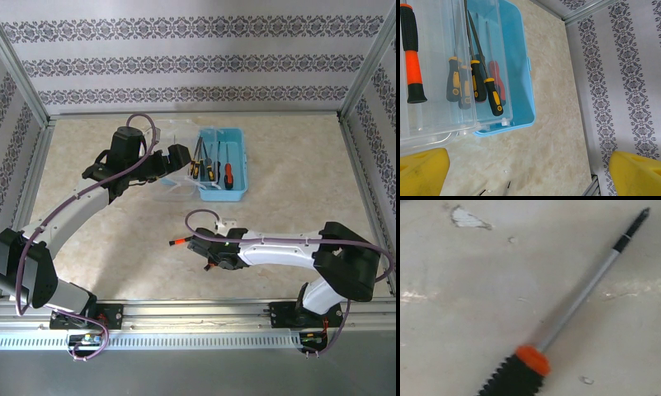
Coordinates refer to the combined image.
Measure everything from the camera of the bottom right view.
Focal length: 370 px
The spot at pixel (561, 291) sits eleven centimetres from the camera.
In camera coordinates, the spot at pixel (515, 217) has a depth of eleven centimetres.
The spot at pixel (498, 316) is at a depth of eleven centimetres.
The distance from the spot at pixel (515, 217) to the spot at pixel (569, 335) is four centimetres.
